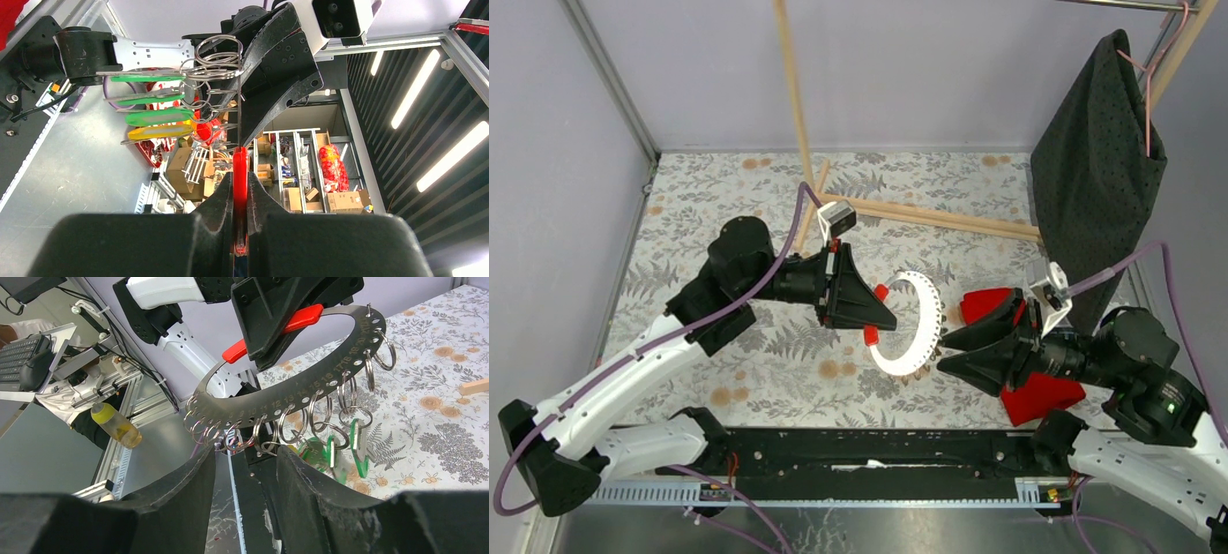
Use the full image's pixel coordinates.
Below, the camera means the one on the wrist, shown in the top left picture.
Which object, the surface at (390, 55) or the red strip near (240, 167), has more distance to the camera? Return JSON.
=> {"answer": "surface at (390, 55)"}
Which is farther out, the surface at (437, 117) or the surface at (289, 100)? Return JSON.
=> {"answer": "surface at (437, 117)"}
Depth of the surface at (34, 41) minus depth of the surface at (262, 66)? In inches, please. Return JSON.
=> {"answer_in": 6.7}
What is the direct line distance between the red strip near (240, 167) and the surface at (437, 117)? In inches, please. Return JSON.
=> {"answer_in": 141.9}
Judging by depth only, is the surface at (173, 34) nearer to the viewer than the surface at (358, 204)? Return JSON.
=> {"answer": true}
